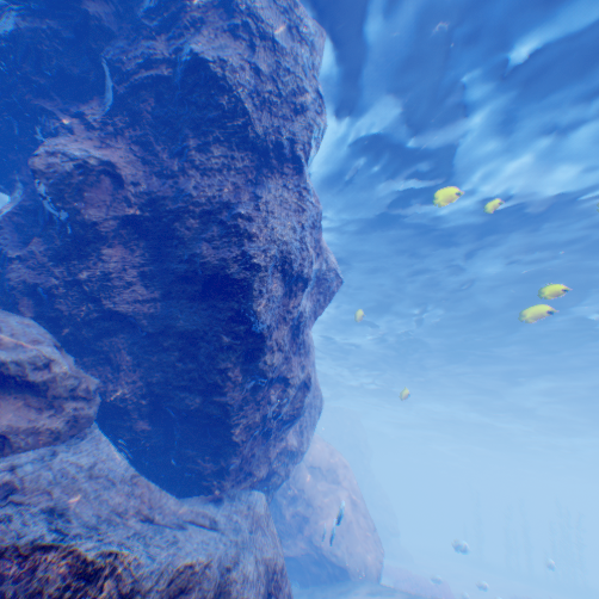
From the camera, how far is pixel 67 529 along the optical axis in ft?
11.3

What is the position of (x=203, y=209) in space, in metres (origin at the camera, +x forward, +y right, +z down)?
(6.09, -1.60, -1.50)

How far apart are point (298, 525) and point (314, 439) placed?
14.8 ft

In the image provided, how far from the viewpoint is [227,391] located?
21.2 feet

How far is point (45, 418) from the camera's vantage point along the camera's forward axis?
5178 millimetres

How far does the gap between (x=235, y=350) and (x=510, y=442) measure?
166ft

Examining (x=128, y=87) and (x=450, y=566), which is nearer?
(x=128, y=87)

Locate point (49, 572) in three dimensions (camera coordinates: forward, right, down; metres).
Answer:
(2.89, -1.89, 2.04)

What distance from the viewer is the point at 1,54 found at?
18.2ft

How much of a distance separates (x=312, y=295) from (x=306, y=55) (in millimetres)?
4576

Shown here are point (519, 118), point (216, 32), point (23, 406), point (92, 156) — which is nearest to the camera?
point (23, 406)

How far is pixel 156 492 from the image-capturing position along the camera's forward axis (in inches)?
214

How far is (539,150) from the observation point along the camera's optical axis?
10.3 m

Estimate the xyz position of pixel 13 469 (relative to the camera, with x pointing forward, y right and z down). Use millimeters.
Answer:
(4214, -3229, 1906)

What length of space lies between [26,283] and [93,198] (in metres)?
1.83

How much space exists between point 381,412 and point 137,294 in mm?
41776

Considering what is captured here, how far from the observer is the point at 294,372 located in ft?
24.3

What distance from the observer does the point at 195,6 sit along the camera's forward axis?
5819 mm

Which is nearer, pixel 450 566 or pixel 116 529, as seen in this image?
pixel 116 529

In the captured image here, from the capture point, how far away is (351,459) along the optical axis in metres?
42.2

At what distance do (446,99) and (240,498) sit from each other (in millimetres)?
9745

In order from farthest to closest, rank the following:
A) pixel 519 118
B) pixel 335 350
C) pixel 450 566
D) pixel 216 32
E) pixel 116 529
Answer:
pixel 450 566 → pixel 335 350 → pixel 519 118 → pixel 216 32 → pixel 116 529

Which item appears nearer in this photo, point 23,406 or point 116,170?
point 23,406
